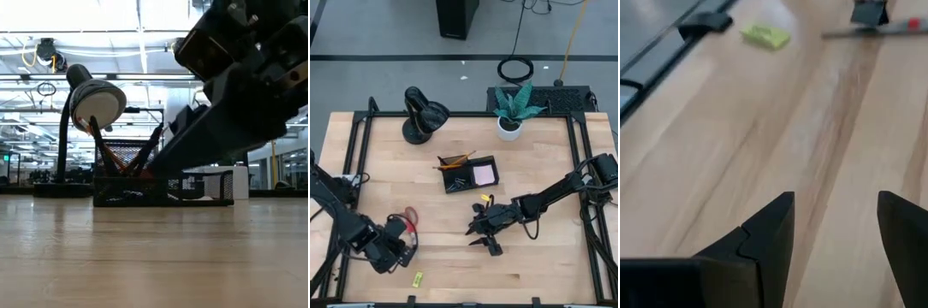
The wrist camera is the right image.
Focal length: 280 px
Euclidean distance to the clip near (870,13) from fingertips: 0.20 meters
